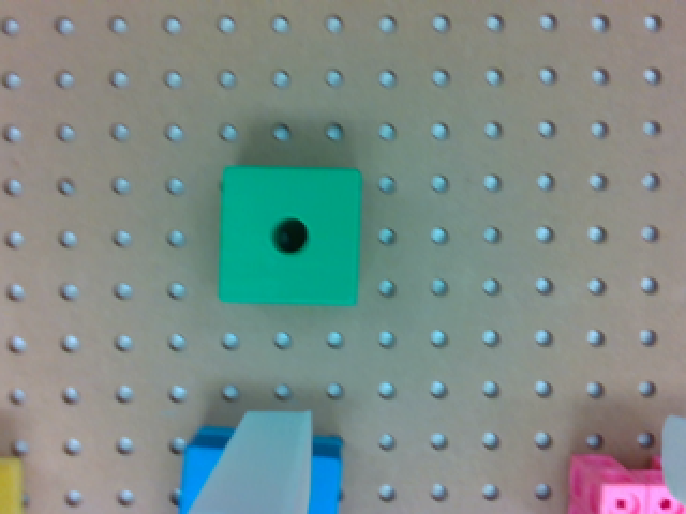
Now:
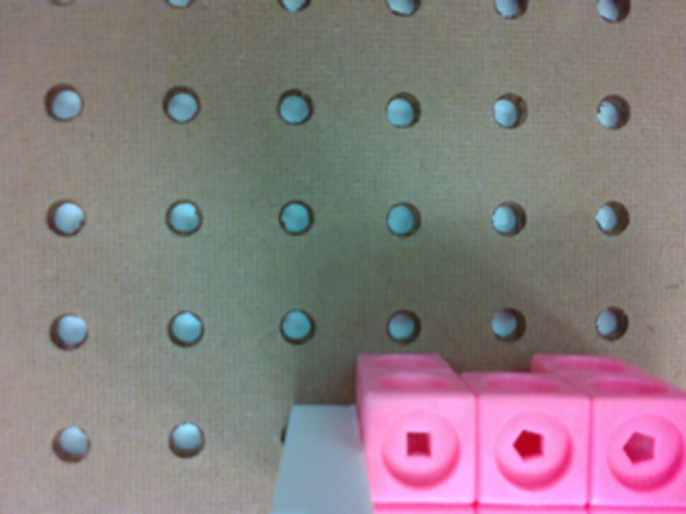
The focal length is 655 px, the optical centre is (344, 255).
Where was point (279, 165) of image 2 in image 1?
[535, 365]
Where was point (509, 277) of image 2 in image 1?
[646, 417]
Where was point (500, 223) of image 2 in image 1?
[641, 390]
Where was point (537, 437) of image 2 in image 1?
[667, 503]
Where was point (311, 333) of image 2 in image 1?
[549, 442]
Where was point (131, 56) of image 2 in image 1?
[468, 317]
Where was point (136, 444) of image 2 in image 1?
[468, 494]
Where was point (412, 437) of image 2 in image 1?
[618, 502]
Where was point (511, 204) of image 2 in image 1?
[647, 381]
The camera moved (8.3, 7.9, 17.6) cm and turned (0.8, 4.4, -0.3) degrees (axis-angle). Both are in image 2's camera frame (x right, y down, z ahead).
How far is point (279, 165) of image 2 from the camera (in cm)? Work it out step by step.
In image 1: (535, 365)
Lens distortion: small
With the camera's turn undone = (535, 365) rotated by (-0.8, -4.4, 0.3) degrees = (481, 373)
Disparity in y = 373 − 165 = 208 px
Pixels from centre = 373 − 255 = 118 px
Depth = (focal length × move down − pixels from centre × move ahead) ÷ disparity = (655 × 7.9 − 118 × 17.6) ÷ 208 = (5174.5 − 2076.8) ÷ 208 = 3097.7 ÷ 208 = 14.9 cm
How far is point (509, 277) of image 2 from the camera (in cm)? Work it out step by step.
In image 1: (646, 417)
Lens distortion: small
With the camera's turn undone = (646, 417) rotated by (-0.8, -4.4, 0.3) degrees = (587, 423)
Disparity in y = 423 − 277 = 146 px
Pixels from centre = 423 − 255 = 168 px
Depth = (focal length × move down − pixels from centre × move ahead) ÷ disparity = (655 × 7.9 − 168 × 17.6) ÷ 146 = (5174.5 − 2956.8) ÷ 146 = 2217.7 ÷ 146 = 15.2 cm
